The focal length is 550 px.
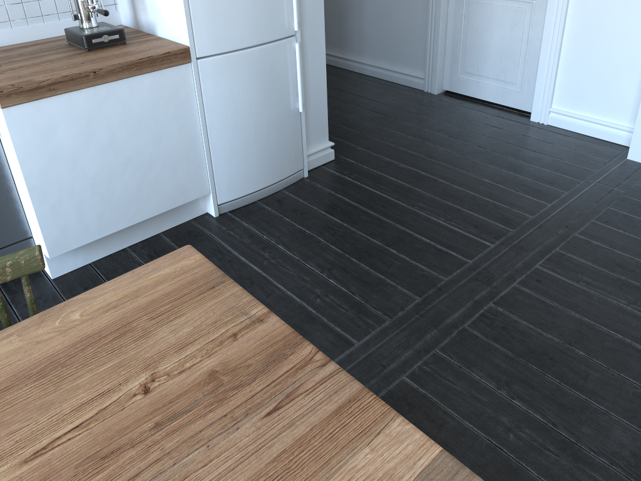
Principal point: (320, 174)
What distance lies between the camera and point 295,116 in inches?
116

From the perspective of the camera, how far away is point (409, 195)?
2937mm

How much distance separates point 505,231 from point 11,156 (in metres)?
2.15

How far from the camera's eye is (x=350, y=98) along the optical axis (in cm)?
431

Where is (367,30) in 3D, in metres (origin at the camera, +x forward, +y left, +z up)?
(4.67, -0.40, 1.22)

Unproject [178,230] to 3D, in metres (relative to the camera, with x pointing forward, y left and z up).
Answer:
(2.72, 0.70, -0.27)

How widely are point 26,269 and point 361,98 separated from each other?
11.1 ft

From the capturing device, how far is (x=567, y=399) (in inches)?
68.8

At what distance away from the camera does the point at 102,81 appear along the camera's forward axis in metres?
2.20

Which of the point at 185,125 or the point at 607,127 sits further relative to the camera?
the point at 607,127

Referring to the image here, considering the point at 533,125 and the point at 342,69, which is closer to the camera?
the point at 533,125

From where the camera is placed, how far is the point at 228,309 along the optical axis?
1122mm

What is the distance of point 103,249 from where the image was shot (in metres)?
2.52

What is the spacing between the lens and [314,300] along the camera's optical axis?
2.21 meters

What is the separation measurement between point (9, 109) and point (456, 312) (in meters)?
1.83

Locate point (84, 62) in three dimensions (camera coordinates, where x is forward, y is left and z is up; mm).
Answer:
(2225, 954, 451)

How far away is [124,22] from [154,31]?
1.09 feet

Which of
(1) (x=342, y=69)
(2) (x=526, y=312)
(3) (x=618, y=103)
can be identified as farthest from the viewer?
(1) (x=342, y=69)

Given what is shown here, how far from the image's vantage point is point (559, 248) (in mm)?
2457

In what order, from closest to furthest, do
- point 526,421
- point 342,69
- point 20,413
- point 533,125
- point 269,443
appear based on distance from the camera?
point 269,443, point 20,413, point 526,421, point 533,125, point 342,69

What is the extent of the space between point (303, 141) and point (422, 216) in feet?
2.58

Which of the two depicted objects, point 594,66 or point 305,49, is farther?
point 594,66

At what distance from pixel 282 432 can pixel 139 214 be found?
6.00 feet
